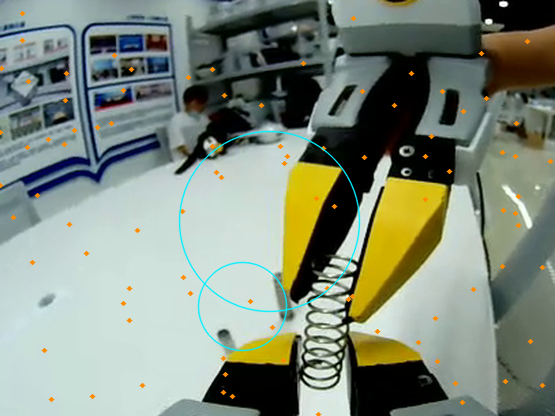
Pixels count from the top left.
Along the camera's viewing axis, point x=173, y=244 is 50 cm out.
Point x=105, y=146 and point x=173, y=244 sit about 199 cm from each other.
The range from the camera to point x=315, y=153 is 11 cm.
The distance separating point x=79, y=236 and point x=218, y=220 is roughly 38 cm.
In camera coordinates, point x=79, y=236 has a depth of 60 cm.
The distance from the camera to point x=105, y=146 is 199 cm.
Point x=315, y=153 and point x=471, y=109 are 7 cm apart.
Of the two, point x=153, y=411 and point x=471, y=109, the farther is point x=153, y=411.
